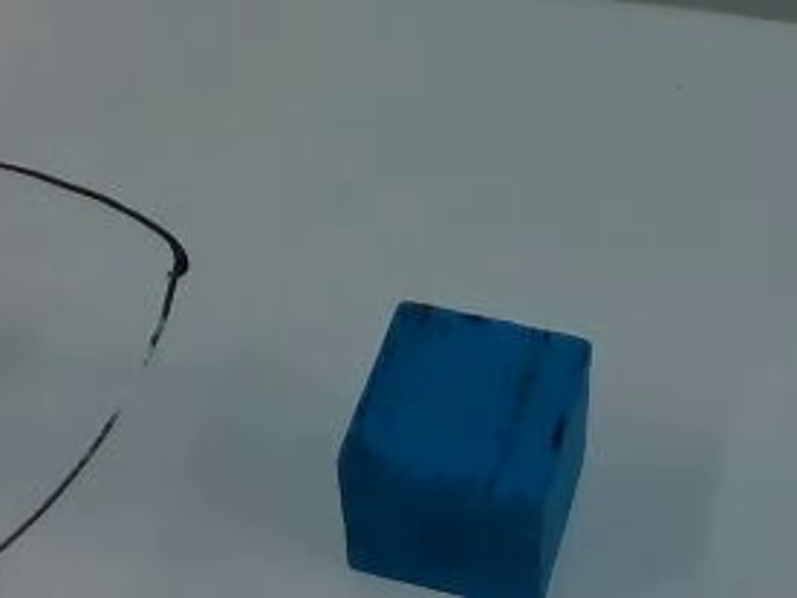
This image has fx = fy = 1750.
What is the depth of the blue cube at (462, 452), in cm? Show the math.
Actual span ~ 6.6 cm
Opposite edges: (430, 586), (494, 319)
Span in the image = sqrt((494 - 430)**2 + (586 - 319)**2) = 275 px
Depth = focal length * actual span / span in the image = 1750 * 6.6 / 275 = 42.0 cm
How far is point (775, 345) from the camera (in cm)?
47.6
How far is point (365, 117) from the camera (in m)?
0.534
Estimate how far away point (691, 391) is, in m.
0.466
